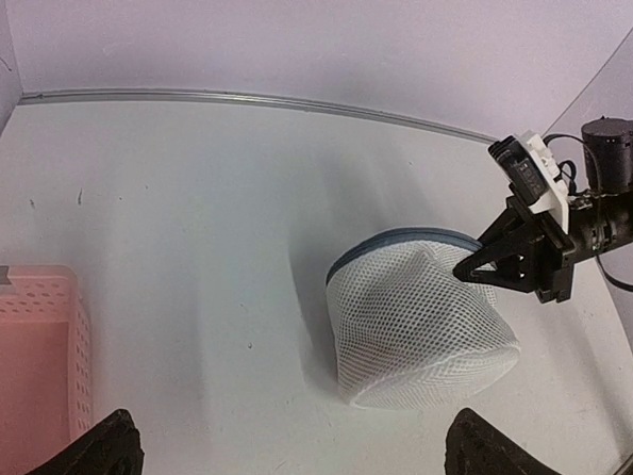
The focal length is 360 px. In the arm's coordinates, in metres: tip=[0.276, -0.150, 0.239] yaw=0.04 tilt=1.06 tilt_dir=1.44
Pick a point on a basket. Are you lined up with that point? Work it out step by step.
Basket: pixel (28, 361)
Where the gripper would land if lowered vertically: (217, 453)
Error right in the picture ≈ -0.191 m
Error up in the picture ≈ 0.053 m
Picture right, in the arm's axes = (cos(yaw), sin(yaw)) = (cos(0.04), sin(0.04)) = (0.999, 0.040)
Picture up, in the arm's axes = (-sin(yaw), cos(yaw)) = (-0.040, 0.999)
Move = error right × picture right + error up × picture up = -0.191 × (0.999, 0.040) + 0.053 × (-0.040, 0.999) = (-0.193, 0.045) m
New position = tip + move = (0.276, -0.150) + (-0.193, 0.045) = (0.083, -0.105) m
Length of the move = √((-0.193)² + 0.045²) = 0.198 m
Lined up (within 0.02 m)? 0.198 ≥ 0.02, so no
